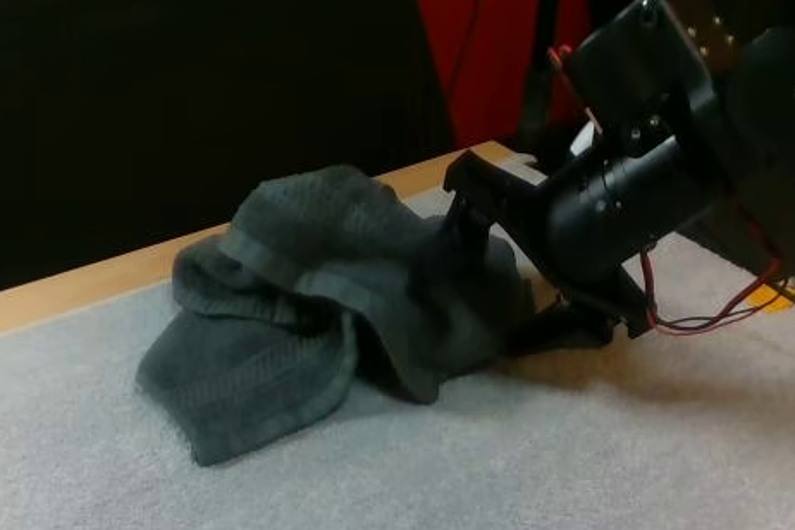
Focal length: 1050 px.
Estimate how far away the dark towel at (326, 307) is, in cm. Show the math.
Physical size ≈ 13.8 cm
Endpoints: (290, 177), (349, 386)
Size in pixels = sqrt((349 - 290)^2 + (386 - 177)^2) = 217 px
Distance from the camera = focal length * physical size / size in pixels = 1050 * 13.8 / 217 = 66.8 cm
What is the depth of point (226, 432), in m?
0.653
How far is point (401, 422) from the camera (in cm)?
67.3
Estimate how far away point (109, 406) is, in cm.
68.1
